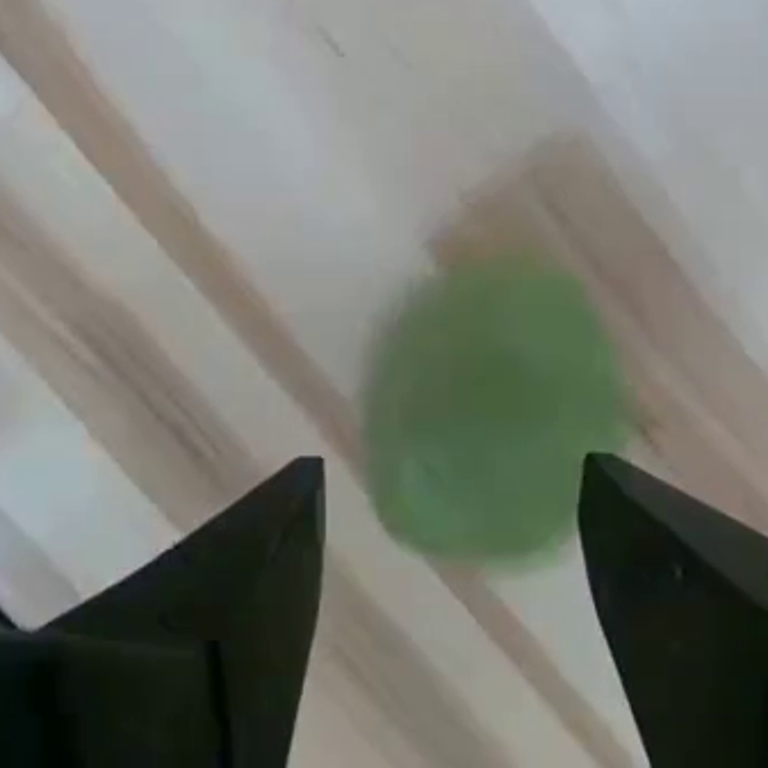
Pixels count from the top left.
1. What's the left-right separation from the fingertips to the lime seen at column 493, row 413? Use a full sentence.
Seen from the wrist camera, the lime seen at column 493, row 413 is offset from the fingertips by 0.013 m to the right.
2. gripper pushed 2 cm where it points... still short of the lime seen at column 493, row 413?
Yes
